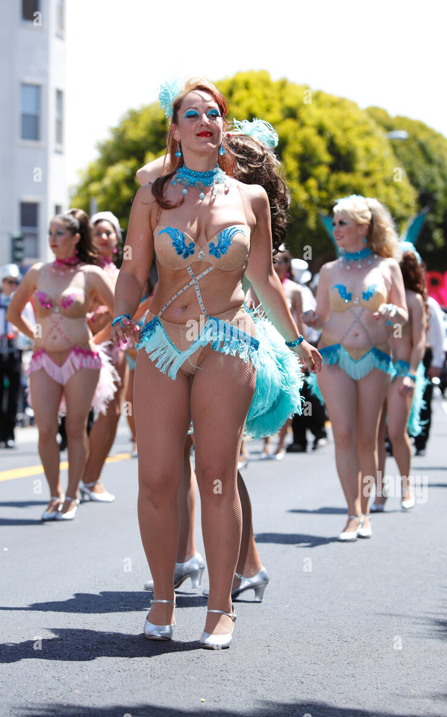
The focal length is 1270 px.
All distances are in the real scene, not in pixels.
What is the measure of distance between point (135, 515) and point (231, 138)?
4.24 metres

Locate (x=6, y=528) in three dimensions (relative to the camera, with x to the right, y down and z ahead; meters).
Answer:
(-1.54, 1.20, 8.98)

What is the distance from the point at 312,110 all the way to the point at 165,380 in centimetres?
4595

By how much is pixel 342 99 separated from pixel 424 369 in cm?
4140

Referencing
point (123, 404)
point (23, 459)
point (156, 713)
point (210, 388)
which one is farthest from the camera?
point (23, 459)

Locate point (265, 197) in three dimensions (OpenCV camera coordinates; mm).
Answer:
(186, -714, 5611)

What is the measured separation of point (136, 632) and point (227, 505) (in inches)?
29.4

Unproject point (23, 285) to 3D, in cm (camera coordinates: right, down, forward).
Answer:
(-152, -55, 960)

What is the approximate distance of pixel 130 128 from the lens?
49.1 m

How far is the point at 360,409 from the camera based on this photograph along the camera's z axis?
344 inches

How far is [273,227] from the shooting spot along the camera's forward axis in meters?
6.44

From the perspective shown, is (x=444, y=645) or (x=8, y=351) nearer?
(x=444, y=645)

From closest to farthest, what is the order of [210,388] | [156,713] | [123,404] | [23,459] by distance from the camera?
1. [156,713]
2. [210,388]
3. [123,404]
4. [23,459]

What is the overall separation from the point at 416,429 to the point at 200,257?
630 centimetres

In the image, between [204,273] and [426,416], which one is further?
[426,416]

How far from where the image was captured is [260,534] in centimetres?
900

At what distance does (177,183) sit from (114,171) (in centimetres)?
4370

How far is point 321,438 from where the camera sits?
1743cm

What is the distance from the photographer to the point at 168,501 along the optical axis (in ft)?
17.2

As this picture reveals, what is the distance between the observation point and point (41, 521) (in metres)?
9.37

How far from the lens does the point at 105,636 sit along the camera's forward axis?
5.42m

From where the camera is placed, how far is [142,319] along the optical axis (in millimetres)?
8498

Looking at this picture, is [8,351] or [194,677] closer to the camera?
[194,677]
